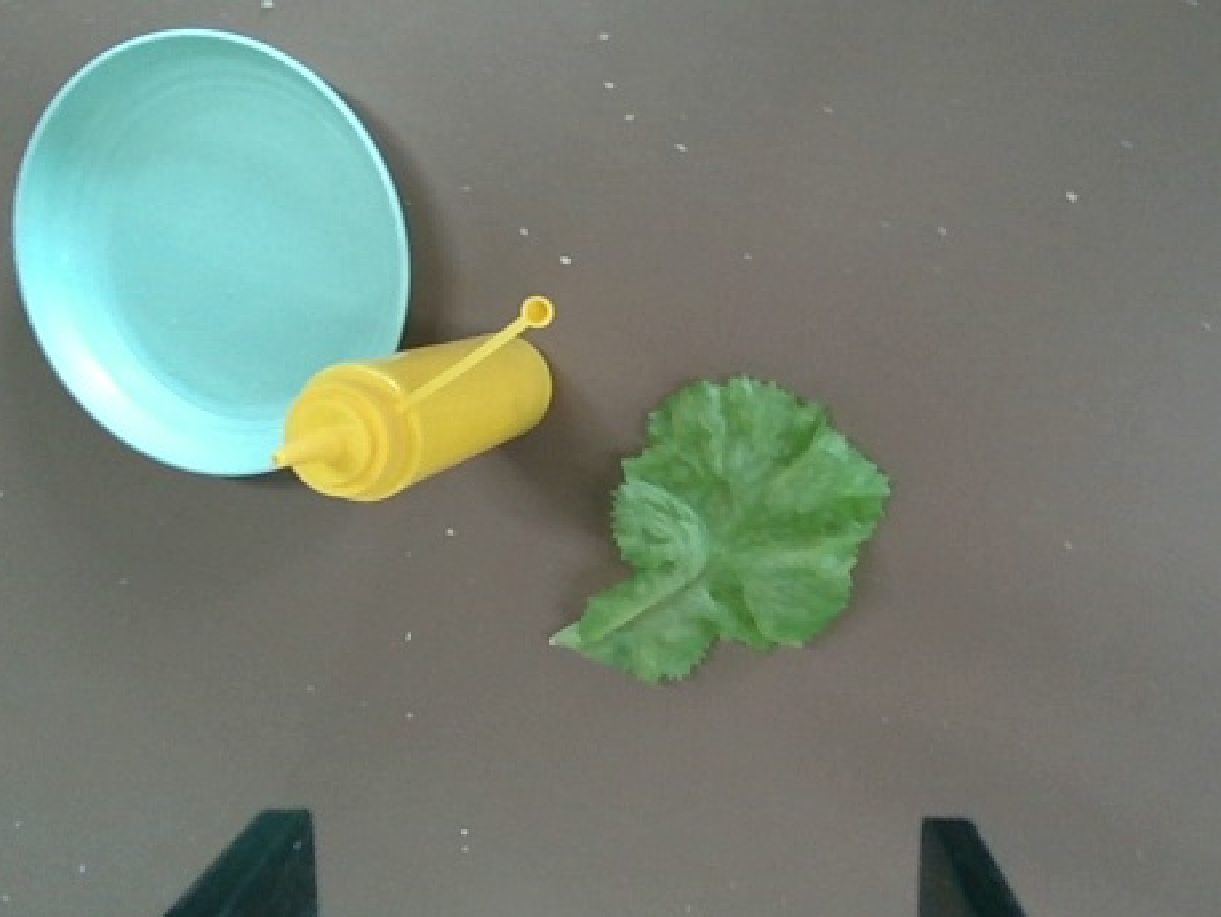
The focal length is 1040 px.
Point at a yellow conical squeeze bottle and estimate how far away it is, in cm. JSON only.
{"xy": [377, 422], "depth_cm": 32.9}
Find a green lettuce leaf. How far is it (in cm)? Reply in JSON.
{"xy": [745, 513], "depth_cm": 45.8}
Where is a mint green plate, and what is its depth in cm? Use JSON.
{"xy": [211, 241], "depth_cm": 48.6}
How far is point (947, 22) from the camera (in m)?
0.413
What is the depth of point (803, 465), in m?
0.447
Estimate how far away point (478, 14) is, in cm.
44.6
